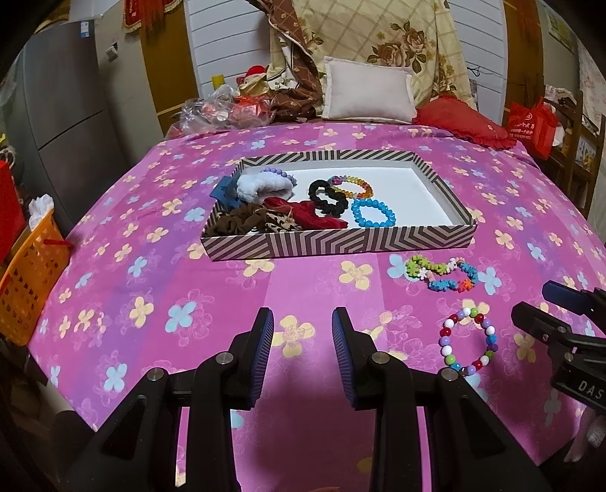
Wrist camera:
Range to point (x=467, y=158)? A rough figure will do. about 18 inches
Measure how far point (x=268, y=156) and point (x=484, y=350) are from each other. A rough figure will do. about 17 inches
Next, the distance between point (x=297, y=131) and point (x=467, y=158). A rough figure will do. about 19 inches
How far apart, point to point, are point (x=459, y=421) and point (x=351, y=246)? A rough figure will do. about 8 inches
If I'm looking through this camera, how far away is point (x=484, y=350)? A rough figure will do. about 6 inches
